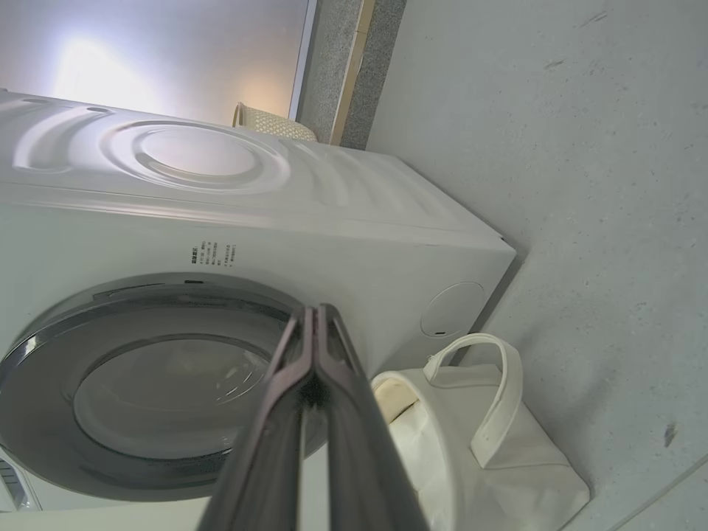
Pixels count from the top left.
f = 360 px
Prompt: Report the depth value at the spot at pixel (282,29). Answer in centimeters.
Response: 115 cm or so.

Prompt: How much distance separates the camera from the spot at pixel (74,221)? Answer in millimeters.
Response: Close to 330 mm.

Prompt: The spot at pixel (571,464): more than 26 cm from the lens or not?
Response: Yes.

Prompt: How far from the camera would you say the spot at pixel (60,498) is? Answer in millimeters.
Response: Depth: 529 mm.

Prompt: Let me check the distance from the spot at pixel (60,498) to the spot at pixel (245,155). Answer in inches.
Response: I get 25 in.

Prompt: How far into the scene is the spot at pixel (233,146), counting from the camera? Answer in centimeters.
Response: The depth is 59 cm.

